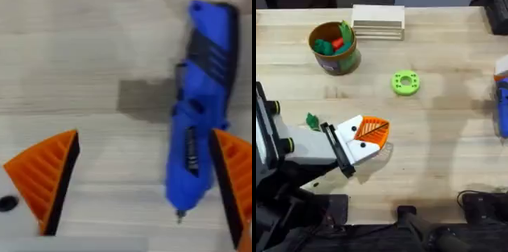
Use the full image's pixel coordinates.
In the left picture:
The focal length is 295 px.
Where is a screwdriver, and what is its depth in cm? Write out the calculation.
Pixel: (199, 138)
Edges: (183, 215), (216, 3)
Apparent size = √((216 - 183)² + (215 - 3)²) = 215 px
Actual size ≈ 21.1 cm
Distance from the camera = focal length · actual size / apparent size = 295 · 21.1 / 215 = 29.0 cm
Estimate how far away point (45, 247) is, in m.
0.107
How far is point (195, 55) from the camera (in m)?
0.260
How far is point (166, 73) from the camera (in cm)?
30.2
